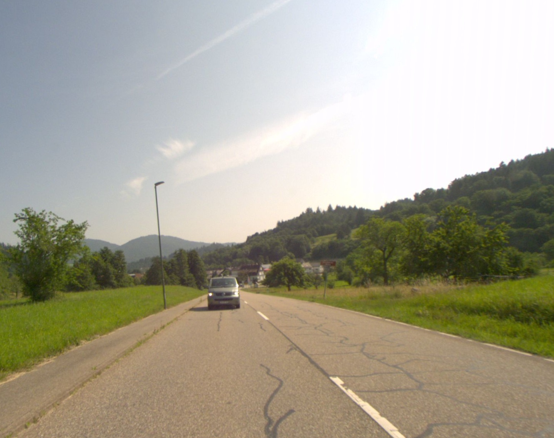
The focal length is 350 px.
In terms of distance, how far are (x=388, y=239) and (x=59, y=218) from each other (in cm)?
3822

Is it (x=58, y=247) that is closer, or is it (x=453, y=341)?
(x=453, y=341)

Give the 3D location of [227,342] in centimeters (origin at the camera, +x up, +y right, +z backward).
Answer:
(-331, -136, -900)

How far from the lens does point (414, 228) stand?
155ft

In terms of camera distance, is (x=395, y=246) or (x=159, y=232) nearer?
(x=159, y=232)

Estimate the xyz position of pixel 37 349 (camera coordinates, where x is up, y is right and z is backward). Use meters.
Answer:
(-3.00, -5.65, -7.16)

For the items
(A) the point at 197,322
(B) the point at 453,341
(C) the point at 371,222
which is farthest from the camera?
(C) the point at 371,222

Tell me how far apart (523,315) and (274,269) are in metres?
51.3

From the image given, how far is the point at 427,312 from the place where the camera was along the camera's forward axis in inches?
520

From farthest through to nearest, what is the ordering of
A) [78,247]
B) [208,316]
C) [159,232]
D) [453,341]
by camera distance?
[78,247]
[159,232]
[208,316]
[453,341]

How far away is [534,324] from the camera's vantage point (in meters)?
9.18

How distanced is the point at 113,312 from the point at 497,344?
14328mm

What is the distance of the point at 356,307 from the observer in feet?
53.6

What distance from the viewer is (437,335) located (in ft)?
31.6

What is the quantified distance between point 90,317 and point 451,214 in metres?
37.9

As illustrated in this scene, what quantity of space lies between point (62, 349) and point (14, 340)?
251 centimetres

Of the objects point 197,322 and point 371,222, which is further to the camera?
point 371,222

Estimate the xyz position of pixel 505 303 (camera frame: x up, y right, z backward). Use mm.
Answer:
(-2430, 6221, -10573)

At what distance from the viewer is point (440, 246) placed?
129 ft

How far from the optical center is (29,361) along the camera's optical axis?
586 cm

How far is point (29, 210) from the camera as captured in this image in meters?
22.3

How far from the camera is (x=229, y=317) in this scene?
611 inches

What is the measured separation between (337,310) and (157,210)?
1176cm
